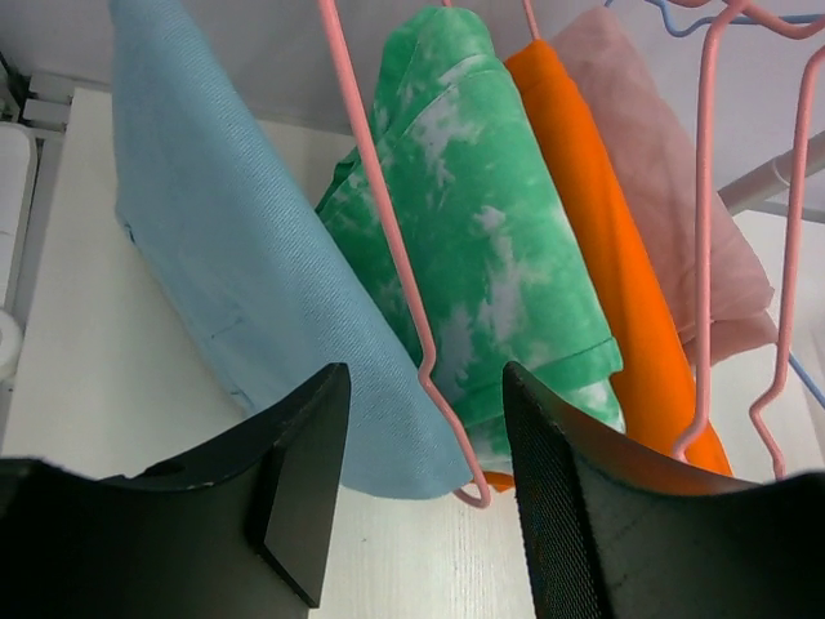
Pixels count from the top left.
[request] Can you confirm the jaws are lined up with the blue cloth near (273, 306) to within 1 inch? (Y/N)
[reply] N.
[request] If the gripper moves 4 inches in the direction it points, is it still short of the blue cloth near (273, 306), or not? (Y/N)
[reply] N.
